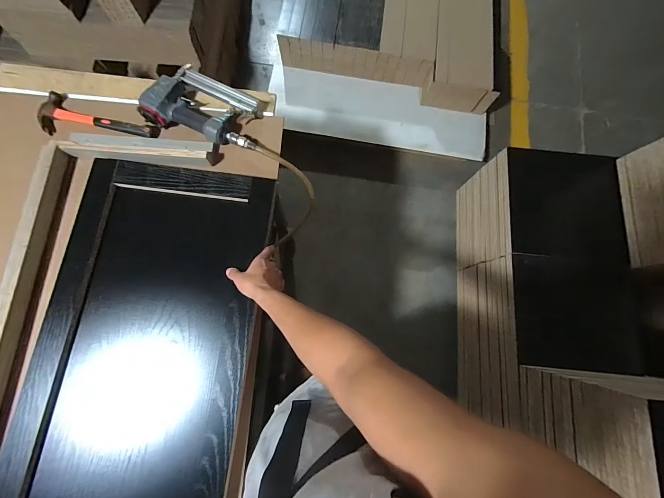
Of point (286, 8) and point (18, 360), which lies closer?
point (18, 360)

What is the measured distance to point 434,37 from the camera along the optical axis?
1.487 metres

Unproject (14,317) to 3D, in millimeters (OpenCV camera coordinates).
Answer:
(-623, 134, 591)

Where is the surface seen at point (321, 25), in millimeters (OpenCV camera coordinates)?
(-51, -1070, 1445)

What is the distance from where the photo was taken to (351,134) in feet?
5.099

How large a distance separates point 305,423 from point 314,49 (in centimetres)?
163.0

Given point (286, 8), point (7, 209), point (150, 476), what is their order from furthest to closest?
point (286, 8) → point (7, 209) → point (150, 476)

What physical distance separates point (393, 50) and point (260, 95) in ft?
3.343

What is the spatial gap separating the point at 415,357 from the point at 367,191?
80.9 centimetres

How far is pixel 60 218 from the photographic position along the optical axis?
2.166 feet

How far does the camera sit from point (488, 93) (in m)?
1.462

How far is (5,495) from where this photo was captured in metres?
0.537

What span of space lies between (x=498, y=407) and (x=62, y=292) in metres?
1.256

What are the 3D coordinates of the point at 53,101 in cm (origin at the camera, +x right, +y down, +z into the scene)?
(-65.7, -34.7, 71.0)

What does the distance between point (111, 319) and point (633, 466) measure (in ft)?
3.530

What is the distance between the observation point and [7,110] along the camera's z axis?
74.5 cm

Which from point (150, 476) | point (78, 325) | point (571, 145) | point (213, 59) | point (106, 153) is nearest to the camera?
point (150, 476)

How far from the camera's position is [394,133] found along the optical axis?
1558 mm

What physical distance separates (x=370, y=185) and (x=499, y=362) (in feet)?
2.980

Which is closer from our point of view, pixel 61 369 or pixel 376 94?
pixel 61 369

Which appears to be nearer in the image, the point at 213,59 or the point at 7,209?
the point at 7,209

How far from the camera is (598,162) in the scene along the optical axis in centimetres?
117.5

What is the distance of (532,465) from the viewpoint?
16.4 cm
